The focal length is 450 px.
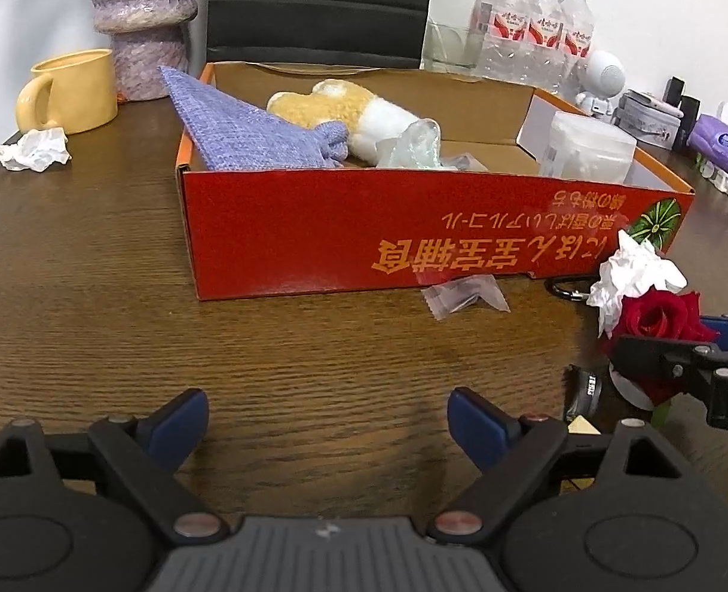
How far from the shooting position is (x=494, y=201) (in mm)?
208

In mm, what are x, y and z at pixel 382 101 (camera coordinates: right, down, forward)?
(16, -155, 335)

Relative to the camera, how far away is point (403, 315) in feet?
0.730

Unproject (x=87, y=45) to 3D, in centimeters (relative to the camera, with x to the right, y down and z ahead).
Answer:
(-38.8, -35.8, 47.3)

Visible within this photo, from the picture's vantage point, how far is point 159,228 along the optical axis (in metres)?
0.256

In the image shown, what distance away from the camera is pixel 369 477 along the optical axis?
154 millimetres

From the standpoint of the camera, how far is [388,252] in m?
0.216

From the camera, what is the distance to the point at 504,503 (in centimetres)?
6.7

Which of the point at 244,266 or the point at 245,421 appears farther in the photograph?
the point at 244,266

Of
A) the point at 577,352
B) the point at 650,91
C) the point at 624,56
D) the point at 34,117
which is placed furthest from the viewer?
the point at 650,91

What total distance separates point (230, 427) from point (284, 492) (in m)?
0.034

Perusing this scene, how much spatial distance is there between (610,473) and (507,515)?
0.025 m

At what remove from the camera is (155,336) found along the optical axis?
190mm

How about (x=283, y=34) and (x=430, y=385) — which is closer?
(x=430, y=385)

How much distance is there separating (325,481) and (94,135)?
40.4 cm

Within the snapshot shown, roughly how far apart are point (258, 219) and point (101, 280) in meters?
0.104

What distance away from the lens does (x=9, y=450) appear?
0.069 m

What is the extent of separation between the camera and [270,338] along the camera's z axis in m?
0.199

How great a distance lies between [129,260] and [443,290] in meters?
0.176

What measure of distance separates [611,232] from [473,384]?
142mm

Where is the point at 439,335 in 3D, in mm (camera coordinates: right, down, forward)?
(37, 19, 215)

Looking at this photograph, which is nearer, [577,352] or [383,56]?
[577,352]

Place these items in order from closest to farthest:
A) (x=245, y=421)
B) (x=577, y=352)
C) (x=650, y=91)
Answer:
(x=245, y=421) → (x=577, y=352) → (x=650, y=91)
